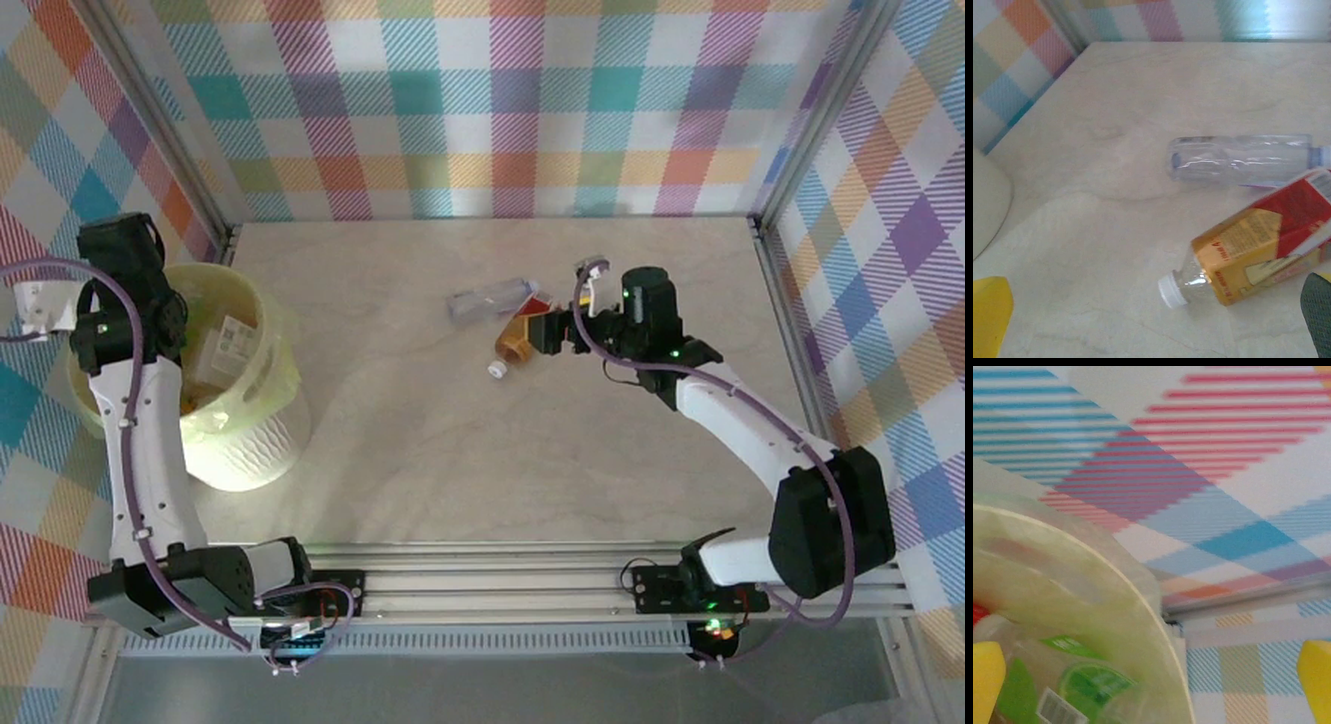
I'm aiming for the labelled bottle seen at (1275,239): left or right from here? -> right
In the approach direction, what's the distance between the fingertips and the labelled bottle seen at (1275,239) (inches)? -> 4.7 inches
